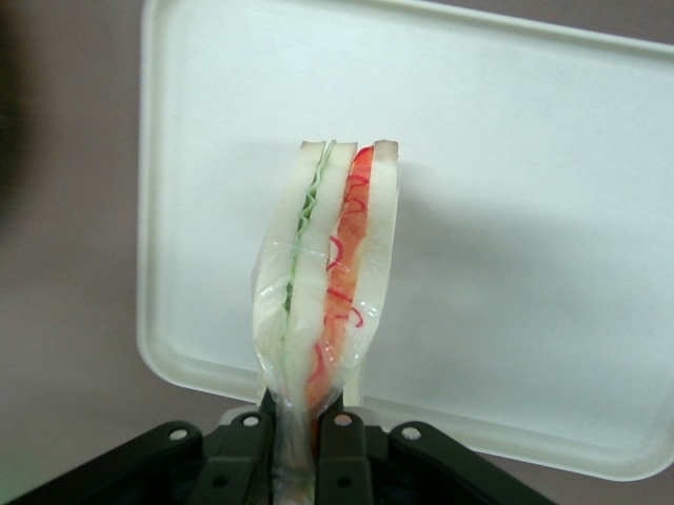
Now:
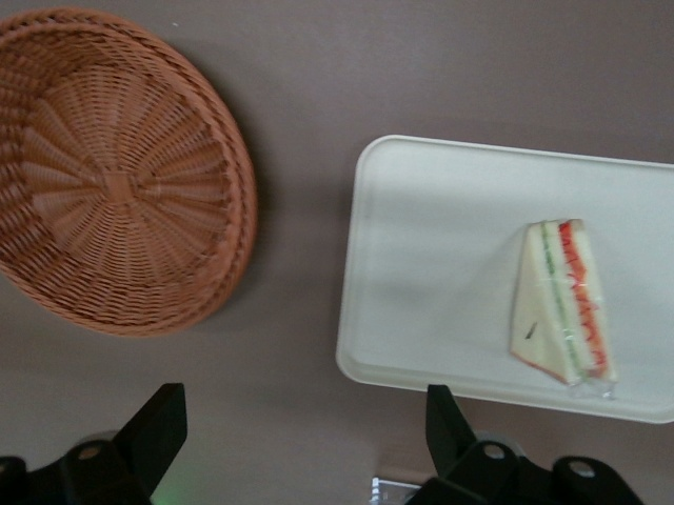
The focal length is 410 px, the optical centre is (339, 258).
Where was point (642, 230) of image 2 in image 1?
[614, 172]
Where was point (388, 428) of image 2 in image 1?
hidden
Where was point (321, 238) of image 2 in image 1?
[108, 147]
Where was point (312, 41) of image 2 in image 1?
out of view
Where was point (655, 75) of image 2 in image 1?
out of view
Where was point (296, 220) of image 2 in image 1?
[67, 114]
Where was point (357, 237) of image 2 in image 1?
[162, 149]
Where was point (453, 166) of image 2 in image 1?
[310, 34]
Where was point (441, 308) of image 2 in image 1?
hidden
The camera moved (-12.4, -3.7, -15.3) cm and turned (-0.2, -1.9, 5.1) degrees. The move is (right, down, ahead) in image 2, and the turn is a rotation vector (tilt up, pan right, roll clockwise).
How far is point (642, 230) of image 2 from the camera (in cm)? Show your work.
Match in image 1: (614, 172)
Lens distortion: small
Without the rotation = (614, 172) rotated by (0.2, 1.9, -5.1) degrees = (625, 143)
Parallax in y = 143 − 230 = -87 px
Pixels from centre = 143 − 258 = -115 px
Depth = (focal length × move down − pixels from centre × move ahead) ÷ parallax = (410 × (-3.7) − (-115) × (-15.3)) ÷ (-87) = (-1517 − 1759.5) ÷ (-87) = -3276.5 ÷ (-87) = 37.7 cm
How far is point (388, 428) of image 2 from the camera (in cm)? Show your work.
Match in image 1: hidden, so can't triangulate
Depth ≈ 48.4 cm
